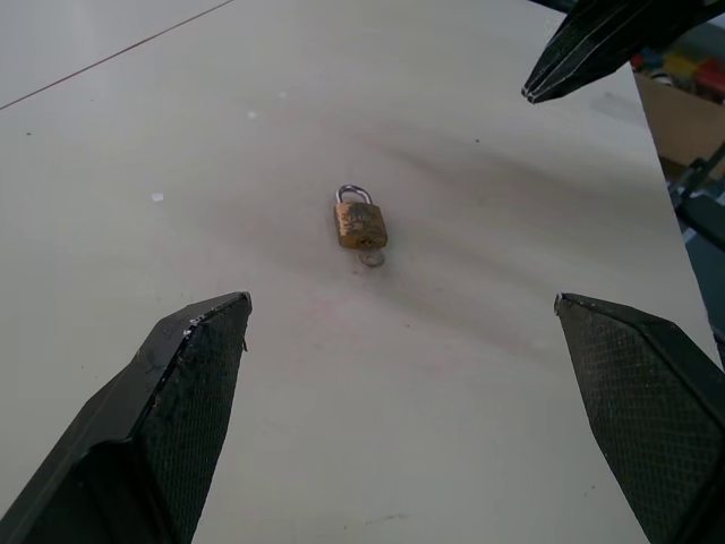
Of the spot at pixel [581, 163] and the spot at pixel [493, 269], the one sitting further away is the spot at pixel [581, 163].
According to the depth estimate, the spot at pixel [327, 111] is 294 mm from the camera.
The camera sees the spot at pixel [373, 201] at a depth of 239 mm.
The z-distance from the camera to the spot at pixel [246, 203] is 219 mm.
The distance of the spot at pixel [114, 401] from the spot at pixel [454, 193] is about 228 mm.
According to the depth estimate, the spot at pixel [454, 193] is 261 mm from the camera.
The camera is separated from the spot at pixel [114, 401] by 61 mm.
